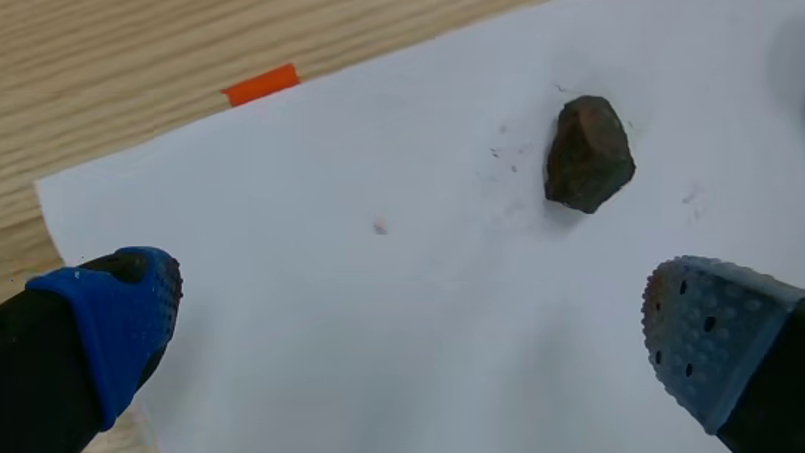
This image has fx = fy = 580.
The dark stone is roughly 2 centimeters across.
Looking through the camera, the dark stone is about 14 centimeters away.
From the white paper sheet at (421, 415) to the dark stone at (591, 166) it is 9 centimeters.
